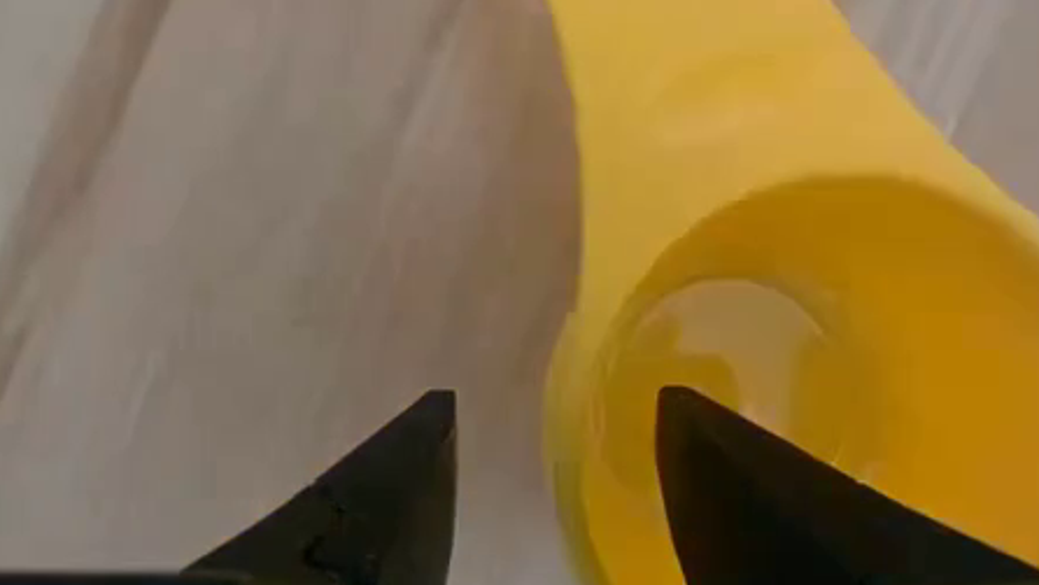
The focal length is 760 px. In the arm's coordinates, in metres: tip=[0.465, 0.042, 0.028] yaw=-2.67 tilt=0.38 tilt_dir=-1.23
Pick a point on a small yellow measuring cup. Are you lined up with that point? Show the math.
Small yellow measuring cup: at (851, 413)
Where the gripper would land: (552, 416)
Offset right in the image ≈ 0.054 m
Offset up in the image ≈ -0.002 m
Image right, in the arm's axes = (cos(yaw), sin(yaw)) = (cos(-2.67), sin(-2.67)) = (-0.891, -0.454)
Image up, in the arm's axes = (-sin(yaw), cos(yaw)) = (0.454, -0.891)
Move = offset right * image right + offset up * image up = 0.054 * (-0.891, -0.454) + (-0.002) * (0.454, -0.891) = (-0.049, -0.023) m
Goal = tip + move = (0.465, 0.042) + (-0.049, -0.023) = (0.416, 0.019) m
Length of the move = sqrt((-0.049)^2 + (-0.023)^2) = 0.054 m
Lined up (within 0.02 m)? 0.054 >= 0.02, so no
